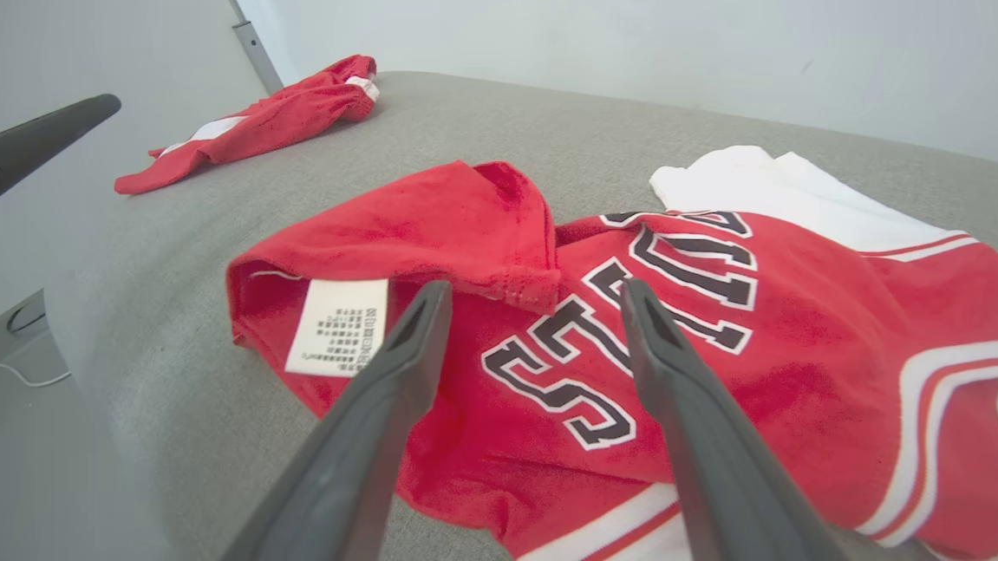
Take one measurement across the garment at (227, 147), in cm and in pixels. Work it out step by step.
True size ≈ 28.2 cm
Endpoints: (131, 193), (371, 80)
Size in pixels = √((371 - 131)² + (193 - 80)²) = 265 px
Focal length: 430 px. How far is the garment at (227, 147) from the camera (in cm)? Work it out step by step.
Depth = focal length × true size / size in pixels = 430 × 28.2 / 265 = 45.8 cm
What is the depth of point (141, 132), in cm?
86.2
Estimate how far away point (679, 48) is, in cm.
52.8
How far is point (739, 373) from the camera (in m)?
0.142
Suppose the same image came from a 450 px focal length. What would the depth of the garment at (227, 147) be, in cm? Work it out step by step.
Depth = focal length × true size / size in pixels = 450 × 28.2 / 265 = 47.9 cm
